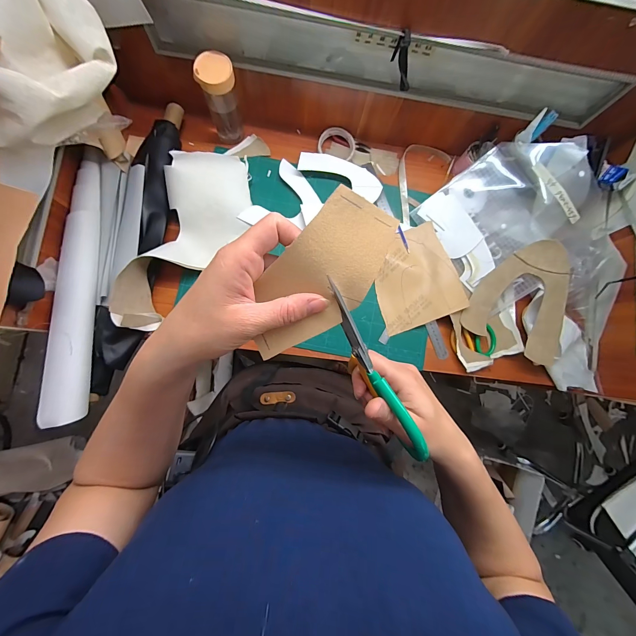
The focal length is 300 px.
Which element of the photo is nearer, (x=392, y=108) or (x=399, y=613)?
(x=399, y=613)

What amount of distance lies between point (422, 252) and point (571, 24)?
422mm

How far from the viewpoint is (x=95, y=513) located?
0.244 meters

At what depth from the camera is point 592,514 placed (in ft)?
3.088

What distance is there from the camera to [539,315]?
69.9cm

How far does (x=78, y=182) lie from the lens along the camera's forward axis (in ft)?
1.925

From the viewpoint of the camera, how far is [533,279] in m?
0.690

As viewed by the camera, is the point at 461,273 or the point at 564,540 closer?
the point at 461,273

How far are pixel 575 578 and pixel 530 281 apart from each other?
1.600m

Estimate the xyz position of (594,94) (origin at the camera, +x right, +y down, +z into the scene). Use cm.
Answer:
(59.8, -48.4, 64.2)

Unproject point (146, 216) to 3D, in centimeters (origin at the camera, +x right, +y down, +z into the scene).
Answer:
(-36.7, -21.7, 63.6)

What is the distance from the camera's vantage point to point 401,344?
70.4cm

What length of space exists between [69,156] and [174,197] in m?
0.186

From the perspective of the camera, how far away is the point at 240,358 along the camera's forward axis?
1.144 meters

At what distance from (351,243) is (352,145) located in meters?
0.648

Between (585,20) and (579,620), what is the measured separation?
2.194 m

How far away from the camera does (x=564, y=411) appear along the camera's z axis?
145.2 centimetres

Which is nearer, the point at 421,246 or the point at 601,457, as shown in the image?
the point at 421,246

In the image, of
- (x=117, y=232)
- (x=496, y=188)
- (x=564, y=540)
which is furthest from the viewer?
(x=564, y=540)

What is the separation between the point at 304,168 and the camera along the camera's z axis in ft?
2.365

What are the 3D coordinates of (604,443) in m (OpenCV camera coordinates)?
(1.382, 0.605, 1.430)

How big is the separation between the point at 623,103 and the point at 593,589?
1.924 meters

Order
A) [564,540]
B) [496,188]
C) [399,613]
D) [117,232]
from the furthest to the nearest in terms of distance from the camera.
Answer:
[564,540], [496,188], [117,232], [399,613]
